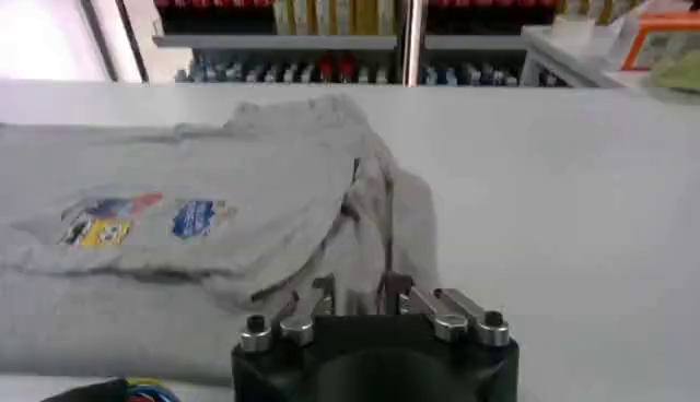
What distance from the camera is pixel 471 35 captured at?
1218 millimetres

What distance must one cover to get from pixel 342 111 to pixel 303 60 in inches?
44.01

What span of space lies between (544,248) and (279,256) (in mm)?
218

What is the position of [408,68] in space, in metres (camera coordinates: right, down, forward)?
(0.184, -0.472, 1.223)

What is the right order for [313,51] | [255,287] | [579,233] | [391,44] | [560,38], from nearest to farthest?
[255,287] → [579,233] → [560,38] → [391,44] → [313,51]

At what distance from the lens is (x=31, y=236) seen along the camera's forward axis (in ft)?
1.003

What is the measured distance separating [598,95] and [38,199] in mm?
781

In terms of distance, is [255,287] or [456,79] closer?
[255,287]

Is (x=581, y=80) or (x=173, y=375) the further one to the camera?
(x=581, y=80)

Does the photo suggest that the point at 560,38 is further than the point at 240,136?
Yes

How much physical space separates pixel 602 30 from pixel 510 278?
1.104 meters

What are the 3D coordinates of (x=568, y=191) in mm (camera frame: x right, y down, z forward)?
(219, -17, 368)

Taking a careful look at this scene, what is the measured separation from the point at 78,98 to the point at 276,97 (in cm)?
33.5

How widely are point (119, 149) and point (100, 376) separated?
0.314 m

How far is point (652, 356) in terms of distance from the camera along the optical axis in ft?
0.727

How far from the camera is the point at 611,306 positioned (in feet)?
0.825

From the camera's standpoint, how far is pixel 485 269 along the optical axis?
28.1 cm

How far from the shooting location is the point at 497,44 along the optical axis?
1217mm

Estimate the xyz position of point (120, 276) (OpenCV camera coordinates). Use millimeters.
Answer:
(-177, 52, 273)

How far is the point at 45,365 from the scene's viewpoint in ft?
0.728

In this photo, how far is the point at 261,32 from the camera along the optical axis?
1.294m

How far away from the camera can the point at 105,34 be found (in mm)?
1918

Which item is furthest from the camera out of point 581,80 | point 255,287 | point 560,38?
point 560,38
